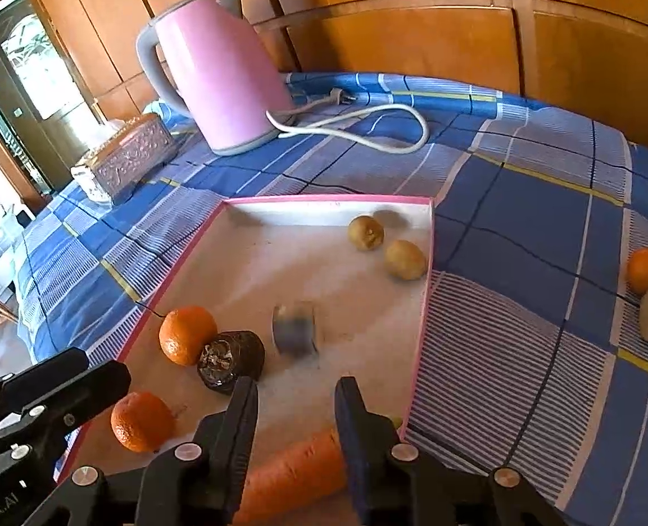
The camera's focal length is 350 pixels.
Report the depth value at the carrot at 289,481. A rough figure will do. Close to 0.13 m.
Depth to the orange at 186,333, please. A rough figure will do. About 0.20 m from the camera.
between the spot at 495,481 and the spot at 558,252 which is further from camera I think the spot at 558,252.
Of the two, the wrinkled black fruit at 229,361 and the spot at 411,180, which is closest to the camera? The wrinkled black fruit at 229,361, I think.
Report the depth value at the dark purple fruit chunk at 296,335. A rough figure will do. The camera is 0.20 m from the dark purple fruit chunk at 296,335.
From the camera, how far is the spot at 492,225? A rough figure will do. I'd estimate 0.25 m.
